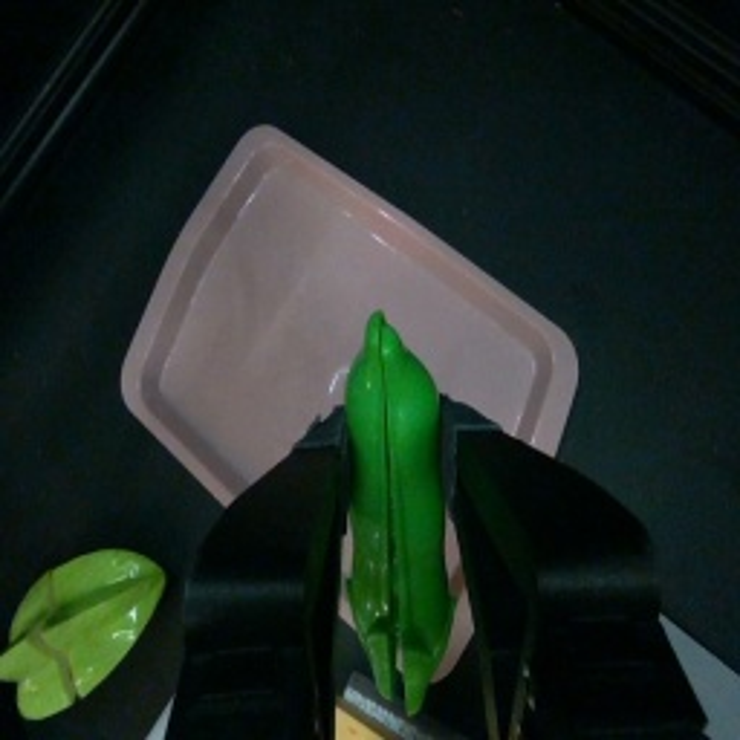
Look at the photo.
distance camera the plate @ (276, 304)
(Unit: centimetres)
roughly 27.6 centimetres
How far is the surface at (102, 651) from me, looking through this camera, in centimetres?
roughly 22.9 centimetres
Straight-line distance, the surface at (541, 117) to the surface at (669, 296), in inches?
roughly 4.3 inches
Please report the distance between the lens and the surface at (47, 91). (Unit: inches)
roughly 12.8 inches
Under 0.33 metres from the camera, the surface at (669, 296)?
yes
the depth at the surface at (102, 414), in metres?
roughly 0.283 metres
